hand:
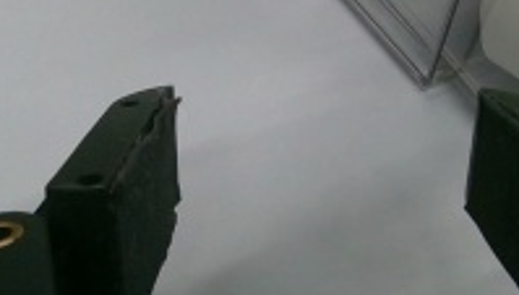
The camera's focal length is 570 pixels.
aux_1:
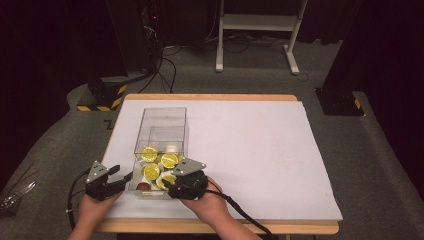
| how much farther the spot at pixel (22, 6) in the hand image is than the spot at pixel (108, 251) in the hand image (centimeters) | 11 |
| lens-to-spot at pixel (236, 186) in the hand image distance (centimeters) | 14 |
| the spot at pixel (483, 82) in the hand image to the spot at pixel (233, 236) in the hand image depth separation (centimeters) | 2 |
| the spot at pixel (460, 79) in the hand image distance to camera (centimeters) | 16 |
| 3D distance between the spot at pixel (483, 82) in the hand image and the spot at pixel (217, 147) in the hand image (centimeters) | 8 |
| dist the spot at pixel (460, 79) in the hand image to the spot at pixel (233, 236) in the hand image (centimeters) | 8 |
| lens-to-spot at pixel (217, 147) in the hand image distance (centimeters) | 15 |
